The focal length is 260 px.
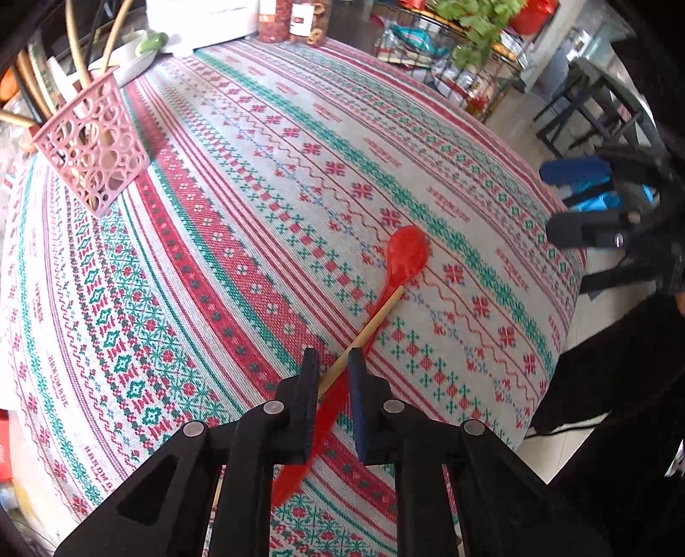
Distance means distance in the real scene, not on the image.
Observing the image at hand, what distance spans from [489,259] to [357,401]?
158 millimetres

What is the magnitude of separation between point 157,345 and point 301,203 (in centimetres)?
13.4

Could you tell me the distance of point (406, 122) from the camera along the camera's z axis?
0.782 ft

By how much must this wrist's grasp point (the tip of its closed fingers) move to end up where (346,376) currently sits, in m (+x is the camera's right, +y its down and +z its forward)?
(0.007, 0.013, 0.008)

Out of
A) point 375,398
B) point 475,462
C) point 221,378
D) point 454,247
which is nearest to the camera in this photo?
point 475,462

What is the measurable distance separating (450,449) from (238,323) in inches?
4.84

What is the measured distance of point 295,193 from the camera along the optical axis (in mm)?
179

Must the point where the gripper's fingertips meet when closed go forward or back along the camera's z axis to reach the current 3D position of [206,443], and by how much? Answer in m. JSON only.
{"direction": "back", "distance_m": 0.070}

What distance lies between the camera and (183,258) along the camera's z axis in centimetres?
15.0

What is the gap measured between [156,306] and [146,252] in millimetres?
43

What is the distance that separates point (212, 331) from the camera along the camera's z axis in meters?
0.138

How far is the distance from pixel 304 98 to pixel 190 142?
0.130 metres

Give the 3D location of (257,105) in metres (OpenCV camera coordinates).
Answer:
(-0.080, -0.191, 0.217)

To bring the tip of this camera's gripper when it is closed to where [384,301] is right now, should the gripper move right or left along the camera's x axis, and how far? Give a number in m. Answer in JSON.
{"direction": "right", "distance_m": 0.030}

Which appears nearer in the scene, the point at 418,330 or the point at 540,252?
the point at 418,330

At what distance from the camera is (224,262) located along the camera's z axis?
15.4 cm

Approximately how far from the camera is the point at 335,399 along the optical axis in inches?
5.26

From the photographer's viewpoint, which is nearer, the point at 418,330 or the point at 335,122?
the point at 418,330

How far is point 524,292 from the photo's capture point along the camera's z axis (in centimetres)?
17.2

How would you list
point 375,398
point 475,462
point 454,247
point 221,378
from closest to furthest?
1. point 475,462
2. point 375,398
3. point 221,378
4. point 454,247

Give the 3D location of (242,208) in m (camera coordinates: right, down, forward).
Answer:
(-0.064, -0.056, 0.169)

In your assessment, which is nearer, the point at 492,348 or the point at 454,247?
the point at 492,348

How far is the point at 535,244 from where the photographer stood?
19.3 centimetres

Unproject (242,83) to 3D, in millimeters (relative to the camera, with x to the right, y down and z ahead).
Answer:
(-112, -250, 233)

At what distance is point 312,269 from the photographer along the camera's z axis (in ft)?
0.525

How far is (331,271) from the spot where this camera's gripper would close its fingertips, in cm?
5.5

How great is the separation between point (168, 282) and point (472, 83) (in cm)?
59.7
